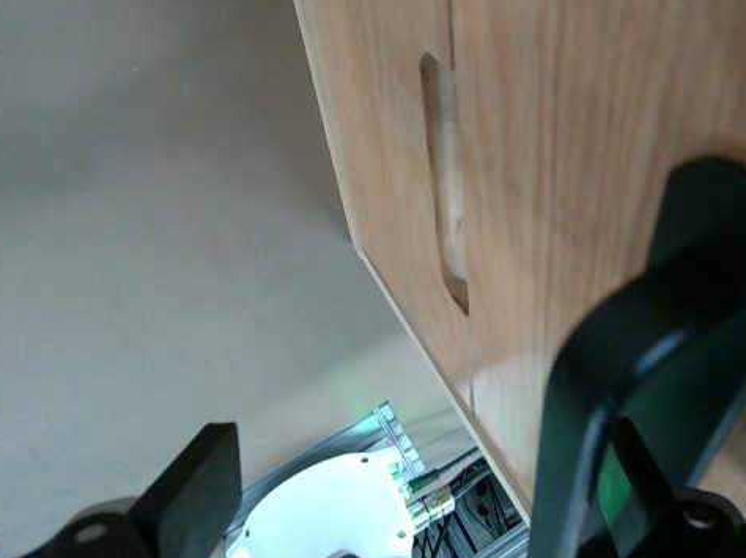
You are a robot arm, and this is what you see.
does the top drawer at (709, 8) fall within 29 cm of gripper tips Yes.
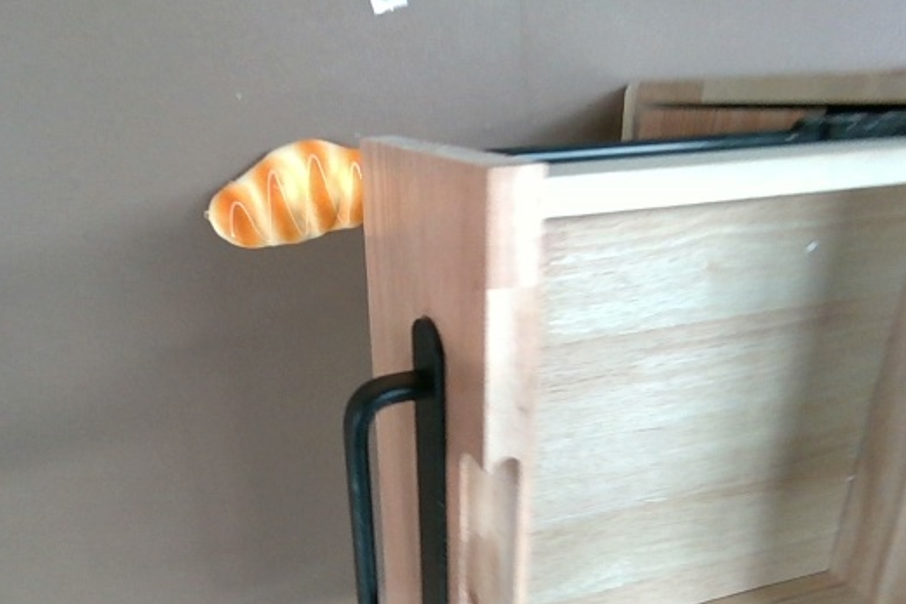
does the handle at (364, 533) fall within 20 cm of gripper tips Yes.
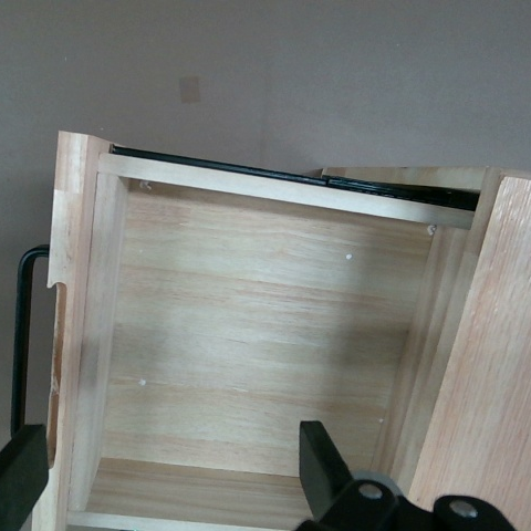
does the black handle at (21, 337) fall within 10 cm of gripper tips No.
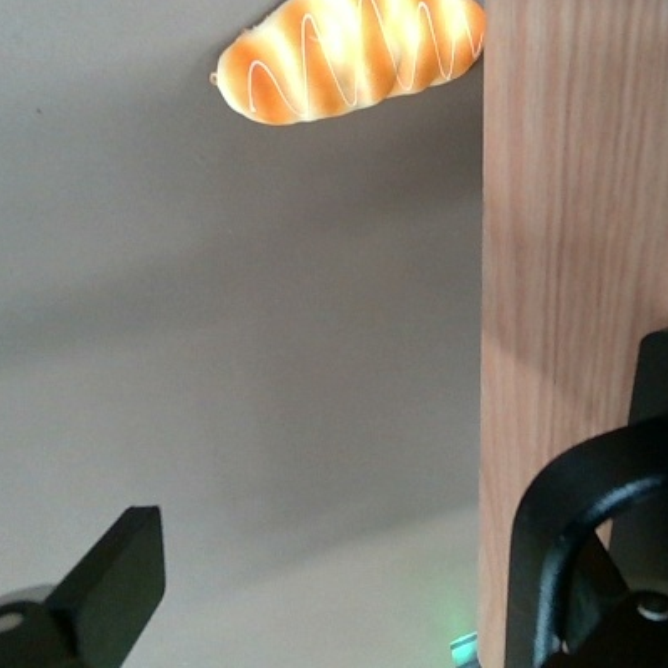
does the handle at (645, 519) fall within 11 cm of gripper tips Yes.
